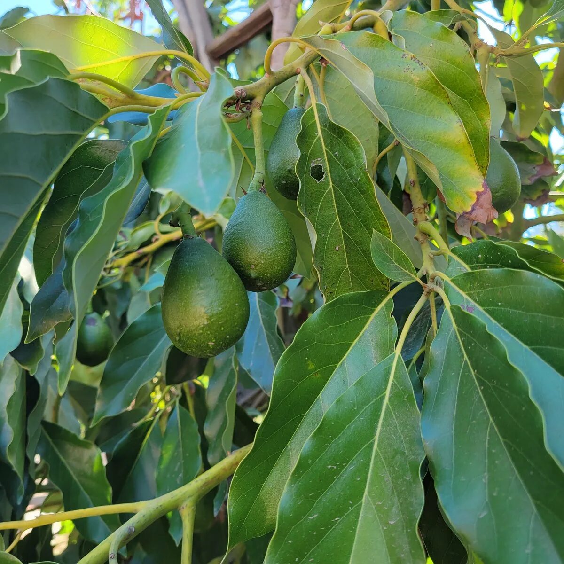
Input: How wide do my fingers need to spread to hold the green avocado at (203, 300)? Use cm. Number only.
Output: 6.1
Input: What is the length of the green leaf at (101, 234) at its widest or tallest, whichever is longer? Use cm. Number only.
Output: 17.4
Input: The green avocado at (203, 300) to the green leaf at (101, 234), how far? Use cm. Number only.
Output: 12.1
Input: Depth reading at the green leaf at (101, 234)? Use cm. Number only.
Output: 42.9
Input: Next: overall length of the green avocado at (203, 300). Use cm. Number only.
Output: 8.6
